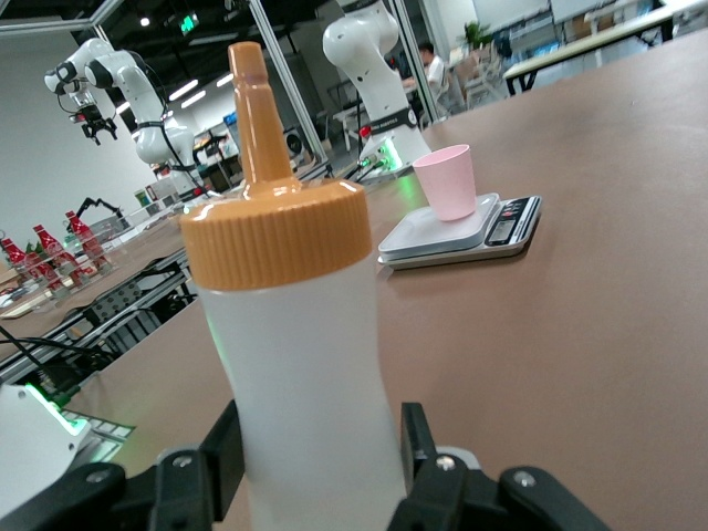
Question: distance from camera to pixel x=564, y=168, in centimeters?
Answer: 69.4cm

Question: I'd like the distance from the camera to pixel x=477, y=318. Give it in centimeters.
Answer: 41.9cm

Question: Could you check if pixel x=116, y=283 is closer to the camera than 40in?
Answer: no

